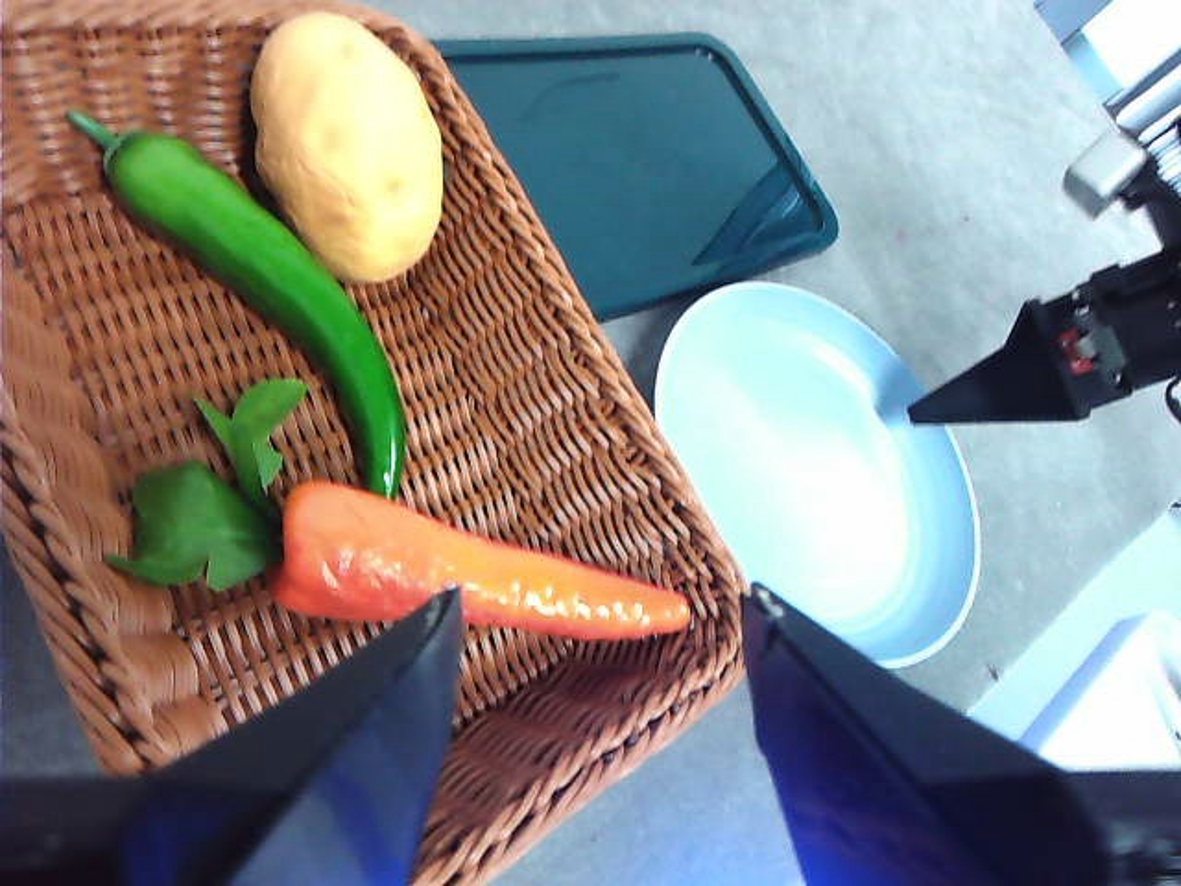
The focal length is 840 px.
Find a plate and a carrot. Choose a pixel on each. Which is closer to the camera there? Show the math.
Plate: at (842, 502), depth ≈ 43.2 cm
Carrot: at (366, 558), depth ≈ 25.4 cm
Comparison: 25.4 < 43.2
Closer to the camera: carrot
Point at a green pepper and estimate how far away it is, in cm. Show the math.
Position in the image: (161, 176)
Edges: (132, 131), (405, 444)
Span in the image = √((405 − 132)² + (444 − 131)²) = 415 px
True span ≈ 13.8 cm
Depth = focal length × true span ÷ span in the image = 840 × 13.8 ÷ 415 = 27.9 cm
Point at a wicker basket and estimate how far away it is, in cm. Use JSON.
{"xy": [539, 451], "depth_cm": 32.6}
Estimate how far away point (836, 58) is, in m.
0.63
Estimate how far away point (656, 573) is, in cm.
31.3
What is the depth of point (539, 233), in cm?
32.4
